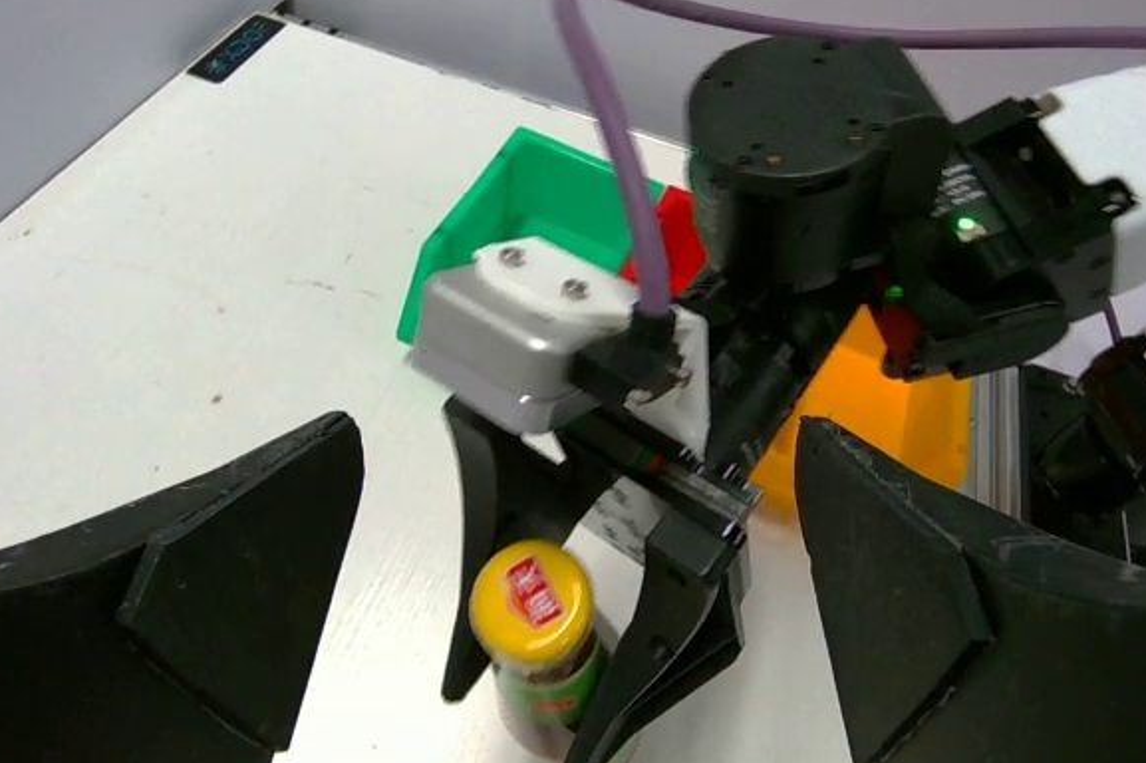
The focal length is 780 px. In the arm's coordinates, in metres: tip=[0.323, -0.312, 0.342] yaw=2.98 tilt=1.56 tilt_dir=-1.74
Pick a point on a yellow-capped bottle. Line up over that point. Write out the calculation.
Yellow-capped bottle: at (541, 624)
Spot straight below the gripper: (533, 604)
Error right in the picture ≈ 0.002 m
Error up in the picture ≈ -0.007 m
Picture right, in the arm's axes = (cos(yaw), sin(yaw)) = (cos(2.98), sin(2.98)) = (-0.987, 0.161)
Picture up, in the arm's axes = (-sin(yaw), cos(yaw)) = (-0.161, -0.987)
Move = error right × picture right + error up × picture up = 0.002 × (-0.987, 0.161) + (-0.007) × (-0.161, -0.987) = (-0.001, 0.007) m
New position = tip + move = (0.323, -0.312) + (-0.001, 0.007) = (0.322, -0.305) m
Length of the move = √((-0.001)² + 0.007²) = 0.007 m
Lined up to begin with (within 0.02 m)? 0.007 < 0.02, so yes
